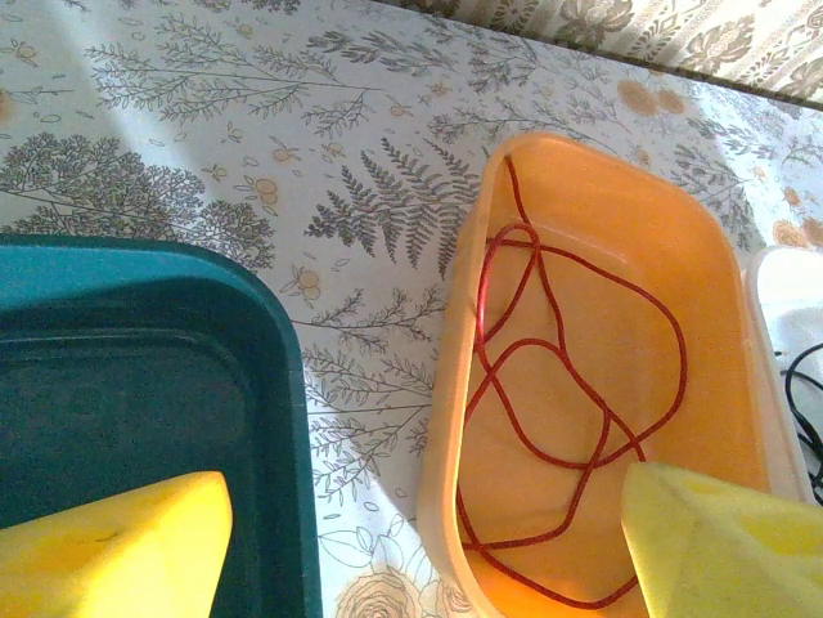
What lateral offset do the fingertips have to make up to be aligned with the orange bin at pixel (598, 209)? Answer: About 11.1 cm to the right, I think.
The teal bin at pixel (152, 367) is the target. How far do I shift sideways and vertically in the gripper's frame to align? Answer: It's 11.8 cm to the left and 4.7 cm down in the gripper's frame.
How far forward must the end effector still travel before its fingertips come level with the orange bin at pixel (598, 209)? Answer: 23.7 cm along the approach axis.
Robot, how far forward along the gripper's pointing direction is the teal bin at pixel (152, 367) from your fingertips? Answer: About 11.6 cm along the axis.
